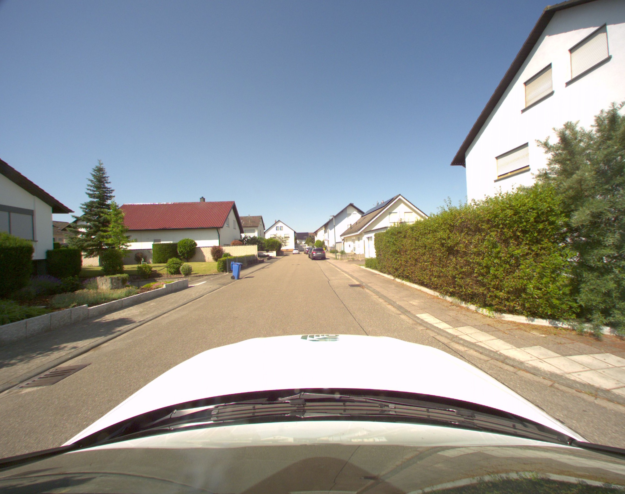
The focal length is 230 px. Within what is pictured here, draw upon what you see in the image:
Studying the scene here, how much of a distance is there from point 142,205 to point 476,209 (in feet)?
127

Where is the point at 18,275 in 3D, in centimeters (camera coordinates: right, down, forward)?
(-889, 88, 697)

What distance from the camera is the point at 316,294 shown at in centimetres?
759

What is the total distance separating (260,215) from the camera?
63.4 metres

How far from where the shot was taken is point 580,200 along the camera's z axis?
11.6 feet

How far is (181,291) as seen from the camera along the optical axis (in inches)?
353

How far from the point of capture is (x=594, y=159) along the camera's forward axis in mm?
3222

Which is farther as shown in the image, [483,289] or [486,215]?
[483,289]

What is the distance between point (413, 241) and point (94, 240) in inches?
1163

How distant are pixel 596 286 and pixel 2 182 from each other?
68.6 ft

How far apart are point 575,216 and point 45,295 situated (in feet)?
46.2

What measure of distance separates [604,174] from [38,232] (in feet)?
70.9

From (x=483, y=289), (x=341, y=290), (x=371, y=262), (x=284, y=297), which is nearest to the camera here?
(x=483, y=289)

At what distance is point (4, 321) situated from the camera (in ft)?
15.4

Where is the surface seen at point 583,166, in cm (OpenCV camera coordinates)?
(416, -121, 365)

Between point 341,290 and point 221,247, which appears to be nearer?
point 341,290

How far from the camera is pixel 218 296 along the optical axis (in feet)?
26.5

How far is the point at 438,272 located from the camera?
6.20 meters

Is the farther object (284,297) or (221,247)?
(221,247)

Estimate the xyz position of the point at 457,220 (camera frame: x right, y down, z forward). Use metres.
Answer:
(2.93, -0.51, 4.87)

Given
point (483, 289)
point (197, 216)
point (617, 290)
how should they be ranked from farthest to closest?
point (197, 216)
point (483, 289)
point (617, 290)

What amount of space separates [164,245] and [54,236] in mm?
10080

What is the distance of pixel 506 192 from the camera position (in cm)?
439
